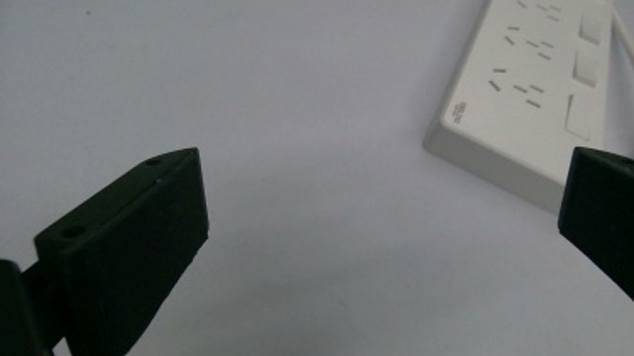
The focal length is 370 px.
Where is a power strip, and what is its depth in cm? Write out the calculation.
Location: (521, 112)
Endpoints: (469, 46), (604, 107)
Size in the image = sqrt((604 - 469)^2 + (107 - 46)^2) = 148 px
Actual size ≈ 8.5 cm
Depth = focal length * actual size / size in the image = 370 * 8.5 / 148 = 21.2 cm
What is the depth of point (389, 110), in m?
0.211
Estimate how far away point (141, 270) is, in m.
0.067
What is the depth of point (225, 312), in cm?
14.5
